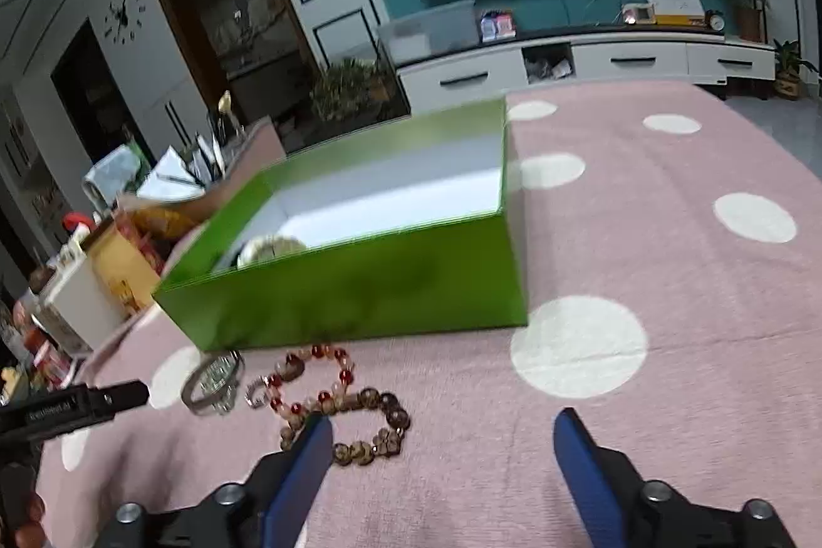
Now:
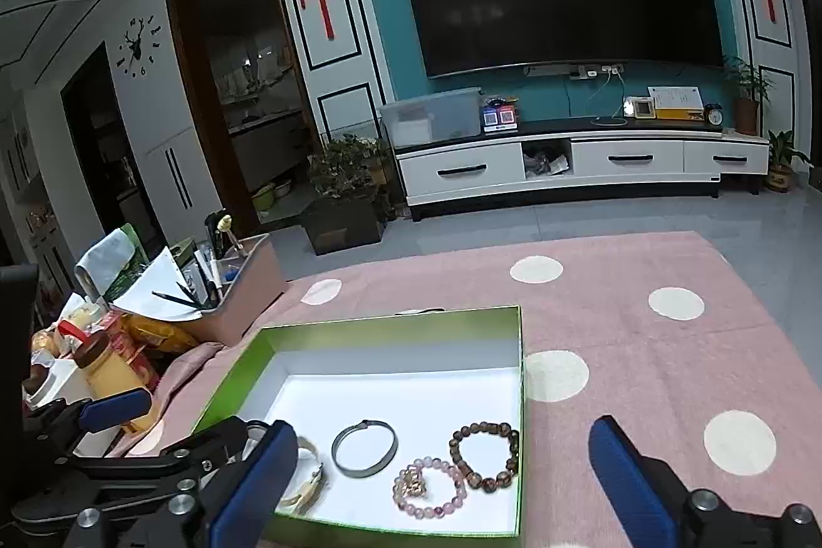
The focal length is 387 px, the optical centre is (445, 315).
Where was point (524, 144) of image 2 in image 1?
[524, 51]
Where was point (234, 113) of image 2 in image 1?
[230, 60]
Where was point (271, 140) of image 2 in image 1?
[271, 81]
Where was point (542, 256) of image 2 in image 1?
[536, 102]
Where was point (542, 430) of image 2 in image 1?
[540, 208]
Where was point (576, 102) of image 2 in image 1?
[574, 10]
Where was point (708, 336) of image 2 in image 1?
[708, 143]
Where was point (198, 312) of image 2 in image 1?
[202, 190]
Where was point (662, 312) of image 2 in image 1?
[657, 128]
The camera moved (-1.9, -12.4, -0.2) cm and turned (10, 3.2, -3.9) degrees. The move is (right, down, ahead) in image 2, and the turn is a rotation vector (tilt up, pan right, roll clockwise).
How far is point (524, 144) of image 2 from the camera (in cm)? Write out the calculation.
Same point in image 1: (524, 51)
Lens distortion: too large to triangulate
Estimated depth ≈ 170.9 cm
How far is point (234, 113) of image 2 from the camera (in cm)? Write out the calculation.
Same point in image 1: (230, 60)
Lens distortion: too large to triangulate
Estimated depth ≈ 302.2 cm
